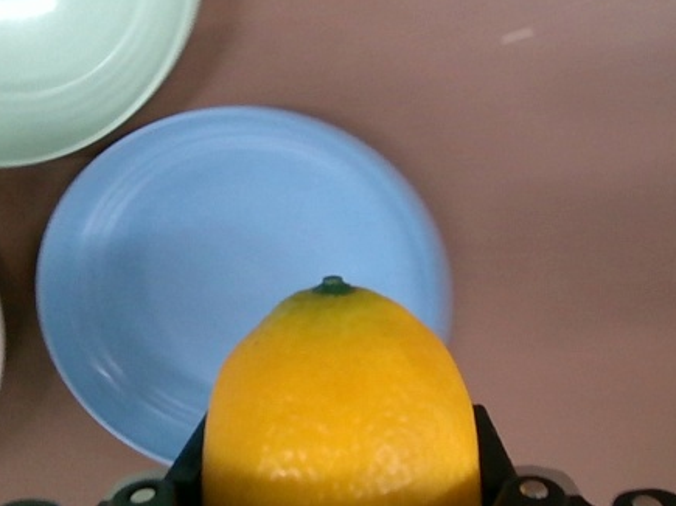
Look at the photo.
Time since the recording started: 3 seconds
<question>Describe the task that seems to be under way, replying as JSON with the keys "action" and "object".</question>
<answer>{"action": "holding in the gripper, perhaps to place on a plate", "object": "yellow-orange citrus fruit"}</answer>
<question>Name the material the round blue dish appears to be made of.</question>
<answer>Plastic or glazed ceramic</answer>
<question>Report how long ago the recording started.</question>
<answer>The recording started 3 seconds ago.</answer>
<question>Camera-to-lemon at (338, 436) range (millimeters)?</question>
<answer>About 113 mm</answer>
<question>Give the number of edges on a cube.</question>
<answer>12 edges</answer>
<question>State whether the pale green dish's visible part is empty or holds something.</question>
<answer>Empty</answer>
